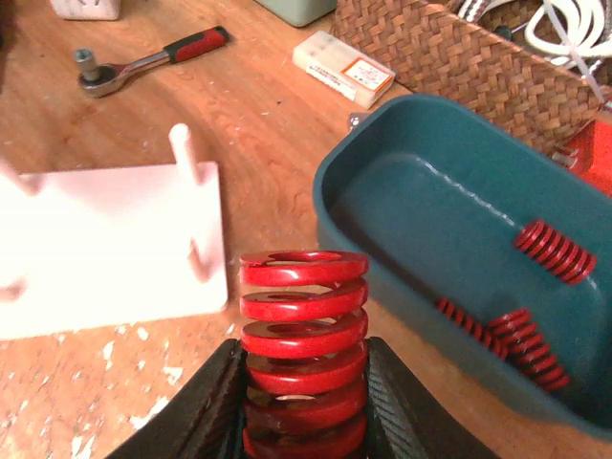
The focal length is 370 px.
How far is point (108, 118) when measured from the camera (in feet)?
1.081

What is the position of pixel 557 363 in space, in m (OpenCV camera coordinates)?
(0.167, 0.089, 0.241)

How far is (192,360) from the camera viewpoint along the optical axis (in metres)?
0.244

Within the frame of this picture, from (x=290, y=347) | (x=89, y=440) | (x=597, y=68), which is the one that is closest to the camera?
(x=290, y=347)

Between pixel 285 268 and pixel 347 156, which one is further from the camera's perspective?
pixel 347 156

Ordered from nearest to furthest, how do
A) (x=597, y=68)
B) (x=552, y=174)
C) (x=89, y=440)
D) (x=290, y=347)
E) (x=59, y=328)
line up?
(x=290, y=347)
(x=89, y=440)
(x=59, y=328)
(x=552, y=174)
(x=597, y=68)

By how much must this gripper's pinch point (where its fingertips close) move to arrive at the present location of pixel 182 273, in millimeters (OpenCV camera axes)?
(-84, -2, 159)

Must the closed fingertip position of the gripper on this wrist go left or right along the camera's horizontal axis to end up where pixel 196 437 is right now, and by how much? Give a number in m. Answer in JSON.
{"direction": "left", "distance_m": 0.017}

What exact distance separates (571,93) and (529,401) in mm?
236

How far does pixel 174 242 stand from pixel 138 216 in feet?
0.115

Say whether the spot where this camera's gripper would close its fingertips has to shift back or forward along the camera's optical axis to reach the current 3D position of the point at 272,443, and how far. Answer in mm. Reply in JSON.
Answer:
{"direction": "back", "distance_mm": 21}

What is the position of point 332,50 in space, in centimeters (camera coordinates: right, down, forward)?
(3.0, -18.2, 37.9)

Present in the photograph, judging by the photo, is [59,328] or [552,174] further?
[552,174]

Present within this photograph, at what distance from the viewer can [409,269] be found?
0.289 m

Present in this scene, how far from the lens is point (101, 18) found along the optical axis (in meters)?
0.382

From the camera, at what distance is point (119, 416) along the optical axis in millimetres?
224

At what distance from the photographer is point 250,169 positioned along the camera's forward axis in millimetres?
320

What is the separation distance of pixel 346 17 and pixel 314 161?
0.518ft

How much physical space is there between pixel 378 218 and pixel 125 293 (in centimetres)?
19.7

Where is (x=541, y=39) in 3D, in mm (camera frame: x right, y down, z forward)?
(215, -169, 331)

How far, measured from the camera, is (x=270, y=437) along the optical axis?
0.076 metres

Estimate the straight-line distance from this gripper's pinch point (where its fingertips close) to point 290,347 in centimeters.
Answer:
2.5

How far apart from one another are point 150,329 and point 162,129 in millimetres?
177

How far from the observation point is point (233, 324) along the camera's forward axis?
258mm

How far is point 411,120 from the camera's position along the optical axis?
11.98 inches

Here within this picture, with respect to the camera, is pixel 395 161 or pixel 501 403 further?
pixel 395 161

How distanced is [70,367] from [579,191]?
371 mm
